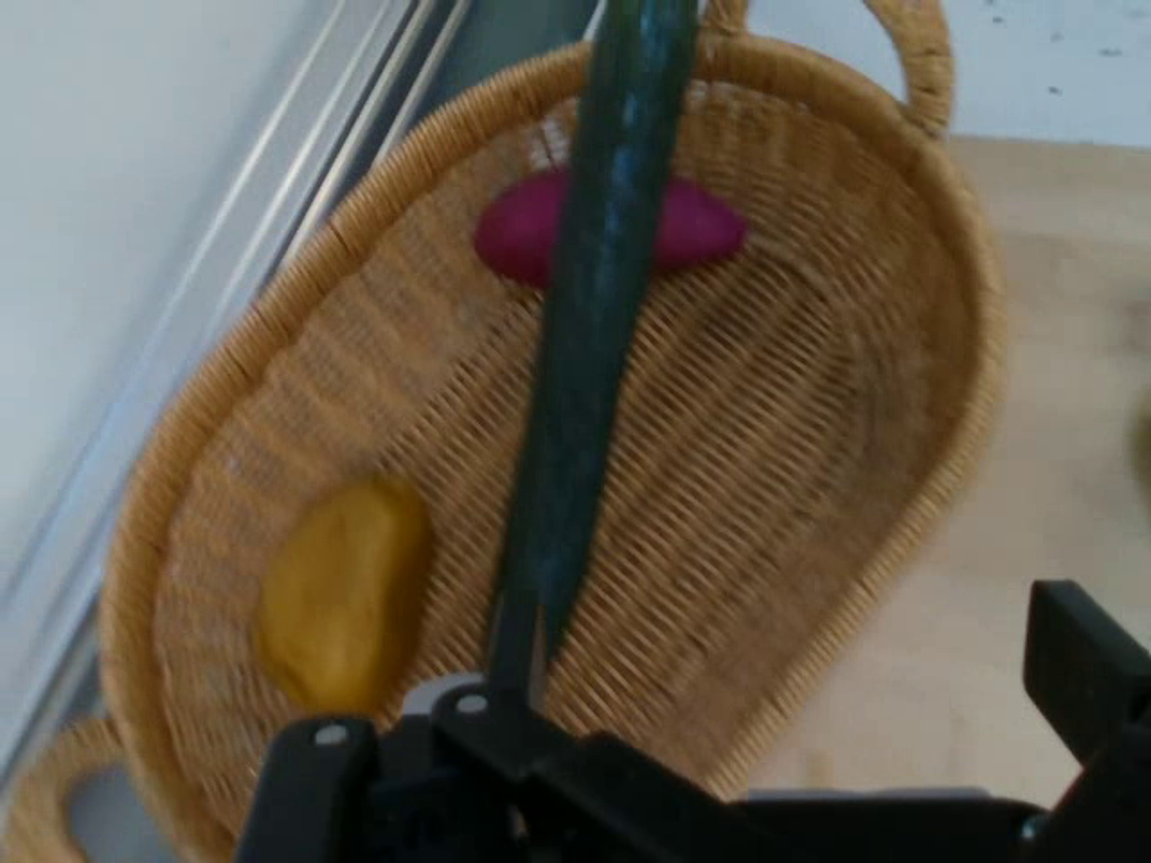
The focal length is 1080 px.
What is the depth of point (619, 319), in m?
0.405
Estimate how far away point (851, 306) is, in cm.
44.0
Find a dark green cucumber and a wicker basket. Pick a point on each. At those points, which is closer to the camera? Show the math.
Dark green cucumber: at (644, 45), depth ≈ 39.5 cm
Wicker basket: at (813, 385), depth ≈ 43.7 cm
Compare the depths: 39.5 < 43.7
Answer: dark green cucumber
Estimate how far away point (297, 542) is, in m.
0.437
